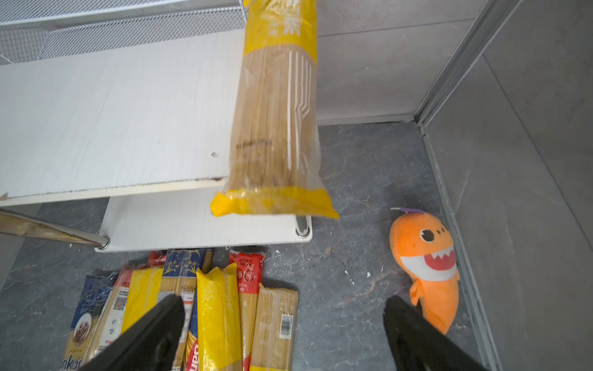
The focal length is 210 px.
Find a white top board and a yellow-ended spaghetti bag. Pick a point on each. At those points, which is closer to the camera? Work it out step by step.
White top board: pixel (116, 121), depth ≈ 22.6 cm
Yellow-ended spaghetti bag: pixel (219, 322), depth ≈ 38.7 cm
Comparison: 22.6 < 38.7
Closer: white top board
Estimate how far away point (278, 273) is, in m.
0.48
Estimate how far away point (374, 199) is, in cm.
51.8
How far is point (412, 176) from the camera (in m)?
0.53
